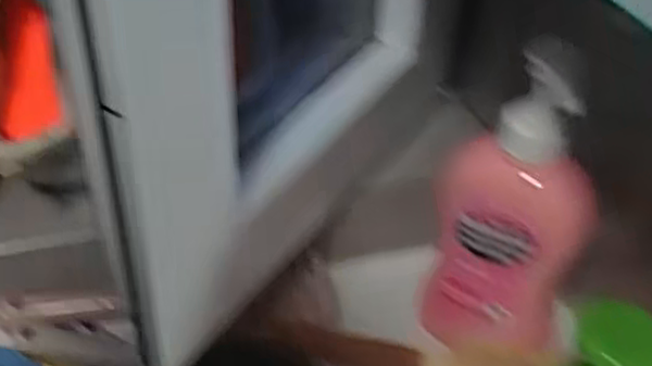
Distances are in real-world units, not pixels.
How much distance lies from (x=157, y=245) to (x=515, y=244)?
22.0cm

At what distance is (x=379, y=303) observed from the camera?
0.652m

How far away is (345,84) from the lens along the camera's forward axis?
0.569m

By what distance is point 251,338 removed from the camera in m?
0.543

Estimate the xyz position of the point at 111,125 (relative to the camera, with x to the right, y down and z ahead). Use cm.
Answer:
(-9.9, -2.7, 35.4)

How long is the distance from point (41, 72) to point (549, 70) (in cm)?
31.3

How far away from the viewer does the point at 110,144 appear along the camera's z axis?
0.369 metres

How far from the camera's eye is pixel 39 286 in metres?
0.557

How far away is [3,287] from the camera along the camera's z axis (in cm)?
55.2

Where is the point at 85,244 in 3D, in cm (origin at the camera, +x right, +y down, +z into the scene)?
(-17.5, 4.5, 55.4)

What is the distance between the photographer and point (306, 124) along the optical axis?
543 mm

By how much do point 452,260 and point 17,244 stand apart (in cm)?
30.7

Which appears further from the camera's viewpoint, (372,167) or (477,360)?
(372,167)

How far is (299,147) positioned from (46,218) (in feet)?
0.663

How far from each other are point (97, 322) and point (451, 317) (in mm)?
257

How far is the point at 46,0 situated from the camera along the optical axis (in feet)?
1.484

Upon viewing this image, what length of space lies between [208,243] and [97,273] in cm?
12.7

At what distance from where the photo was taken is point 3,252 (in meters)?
0.547

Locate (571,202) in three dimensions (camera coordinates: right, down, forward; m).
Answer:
(0.145, 0.013, 0.507)
